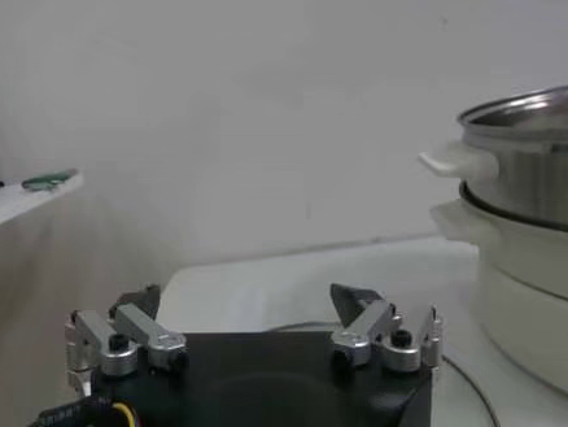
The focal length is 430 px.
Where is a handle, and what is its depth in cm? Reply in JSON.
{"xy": [458, 160], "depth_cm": 35.7}
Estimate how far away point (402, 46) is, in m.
0.63
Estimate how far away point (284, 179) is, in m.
0.71
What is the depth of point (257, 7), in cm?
65.4
